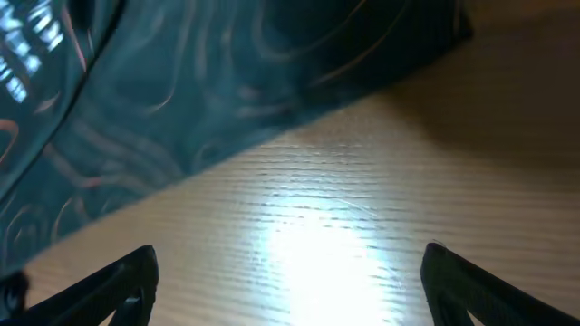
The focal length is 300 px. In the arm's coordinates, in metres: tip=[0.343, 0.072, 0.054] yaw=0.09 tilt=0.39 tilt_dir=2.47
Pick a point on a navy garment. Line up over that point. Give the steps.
Navy garment: at (174, 81)
Going straight down, the gripper lands at: (322, 208)
Offset right in the picture ≈ -0.087 m
Offset up in the picture ≈ 0.068 m
Picture right, in the arm's axes = (cos(yaw), sin(yaw)) = (cos(0.09), sin(0.09)) = (0.996, 0.090)
Picture up, in the arm's axes = (-sin(yaw), cos(yaw)) = (-0.090, 0.996)
Move = offset right × picture right + offset up × picture up = -0.087 × (0.996, 0.090) + 0.068 × (-0.090, 0.996) = (-0.093, 0.060) m
New position = tip + move = (0.343, 0.072) + (-0.093, 0.060) = (0.250, 0.132) m
Distance to move = √((-0.093)² + 0.060²) = 0.111 m
Lined up before the move (within 0.02 m)? 0.111 ≥ 0.02, so no
